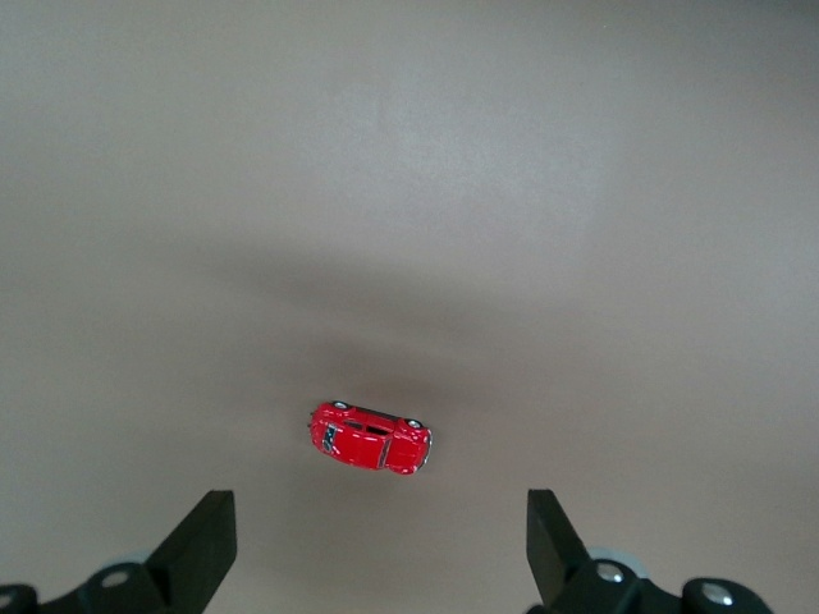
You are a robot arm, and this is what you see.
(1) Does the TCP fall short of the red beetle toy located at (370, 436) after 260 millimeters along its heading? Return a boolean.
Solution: False
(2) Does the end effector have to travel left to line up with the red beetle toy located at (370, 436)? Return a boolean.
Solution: True
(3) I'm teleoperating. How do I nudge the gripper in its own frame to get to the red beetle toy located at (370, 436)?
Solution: Left: 22 millimeters, down: 48 millimeters and forward: 201 millimeters
